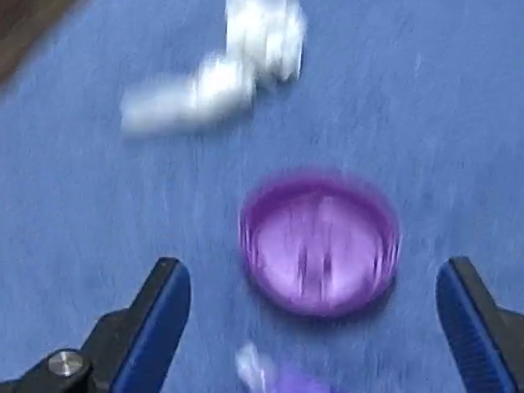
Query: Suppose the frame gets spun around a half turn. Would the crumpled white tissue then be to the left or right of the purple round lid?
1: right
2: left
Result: 1
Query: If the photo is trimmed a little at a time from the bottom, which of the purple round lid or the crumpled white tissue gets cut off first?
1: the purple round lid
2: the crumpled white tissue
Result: 1
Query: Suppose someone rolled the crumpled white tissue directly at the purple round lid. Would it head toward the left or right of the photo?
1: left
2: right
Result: 2
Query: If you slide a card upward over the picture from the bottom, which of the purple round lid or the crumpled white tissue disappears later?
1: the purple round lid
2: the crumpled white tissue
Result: 2
